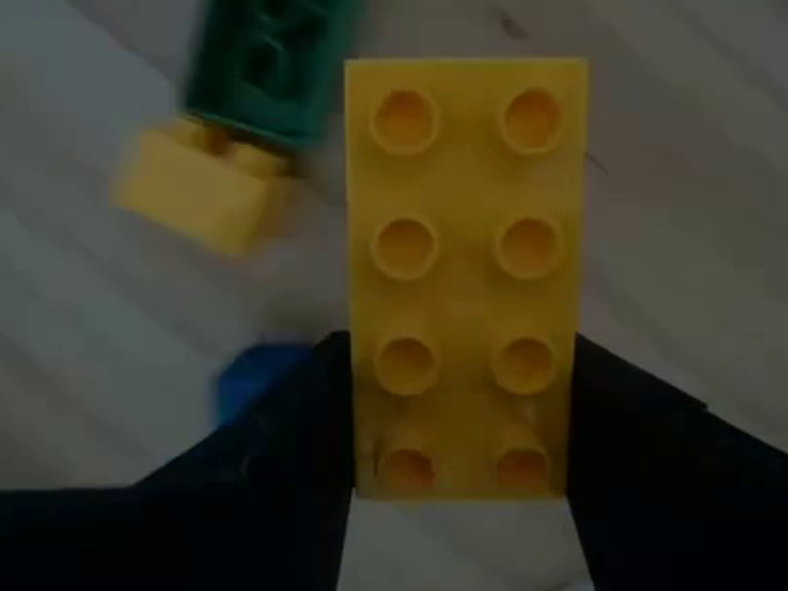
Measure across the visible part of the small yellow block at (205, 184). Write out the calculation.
Real span ≈ 2.4 cm
Endpoints: (183, 235), (226, 139)
Span in pixels = √((226 − 183)² + (235 − 139)²) = 105 px
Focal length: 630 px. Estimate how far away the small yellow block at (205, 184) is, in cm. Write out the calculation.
Distance from the camera = focal length × real span / span in pixels = 630 × 2.4 / 105 = 14.4 cm
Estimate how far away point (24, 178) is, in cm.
17.4
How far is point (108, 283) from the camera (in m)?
0.177
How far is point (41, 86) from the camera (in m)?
0.170
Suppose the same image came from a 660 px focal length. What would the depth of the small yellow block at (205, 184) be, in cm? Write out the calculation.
Distance from the camera = focal length × real span / span in pixels = 660 × 2.4 / 105 = 15.1 cm
